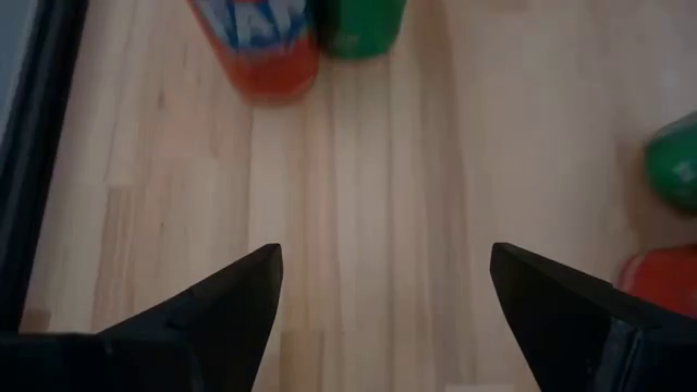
From the viewpoint of someone looking back toward the camera, is the green can at <671, 147> right of the red can at <259, 33>?
1. no
2. yes
1
From the camera's view, to catch the green can at <671, 147> before it topples sideways into the red can at <259, 33>, put the support on its right or left side?
1. right
2. left
2
